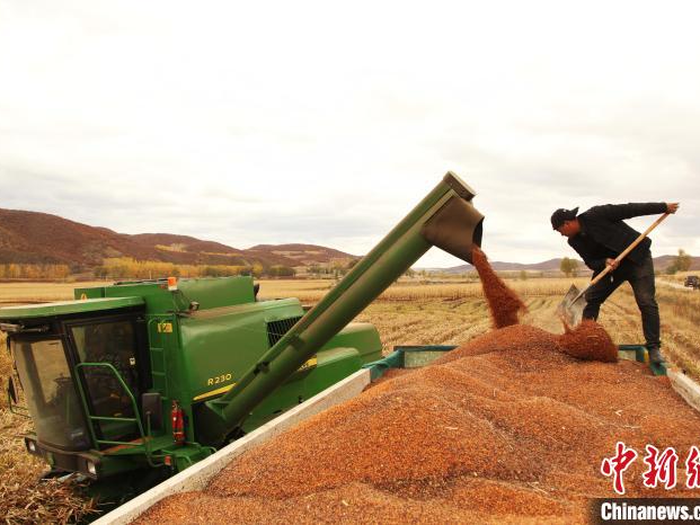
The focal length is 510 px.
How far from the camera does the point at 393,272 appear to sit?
335 centimetres

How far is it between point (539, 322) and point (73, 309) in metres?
15.7

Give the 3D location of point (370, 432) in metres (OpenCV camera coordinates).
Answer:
(0.10, 0.88, 2.64)

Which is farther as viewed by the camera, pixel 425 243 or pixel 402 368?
pixel 402 368

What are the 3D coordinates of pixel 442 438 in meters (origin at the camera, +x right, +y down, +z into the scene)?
(0.45, 0.86, 2.50)

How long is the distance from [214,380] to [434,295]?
30183 millimetres

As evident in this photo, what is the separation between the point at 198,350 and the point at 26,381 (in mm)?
1282

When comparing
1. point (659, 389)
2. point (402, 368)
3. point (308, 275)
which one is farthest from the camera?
point (308, 275)

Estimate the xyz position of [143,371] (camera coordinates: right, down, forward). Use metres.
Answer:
(-1.69, 0.89, 4.19)

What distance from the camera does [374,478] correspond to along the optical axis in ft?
7.64

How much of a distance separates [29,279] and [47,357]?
5505 centimetres

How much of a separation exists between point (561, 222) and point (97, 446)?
4.63 metres

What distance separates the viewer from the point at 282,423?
10.6 ft

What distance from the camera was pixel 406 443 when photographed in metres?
2.51

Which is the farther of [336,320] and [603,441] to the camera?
[336,320]

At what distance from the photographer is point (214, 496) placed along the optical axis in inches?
95.1

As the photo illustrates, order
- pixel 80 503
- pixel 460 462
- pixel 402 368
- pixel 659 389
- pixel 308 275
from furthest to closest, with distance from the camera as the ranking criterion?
1. pixel 308 275
2. pixel 402 368
3. pixel 659 389
4. pixel 80 503
5. pixel 460 462

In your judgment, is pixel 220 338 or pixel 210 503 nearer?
pixel 210 503

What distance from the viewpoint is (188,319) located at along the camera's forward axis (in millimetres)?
4185

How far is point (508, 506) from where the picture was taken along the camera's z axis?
2.04 meters

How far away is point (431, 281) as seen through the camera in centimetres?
4943

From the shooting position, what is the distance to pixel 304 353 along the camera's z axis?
149 inches

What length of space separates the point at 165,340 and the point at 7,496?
4.78ft
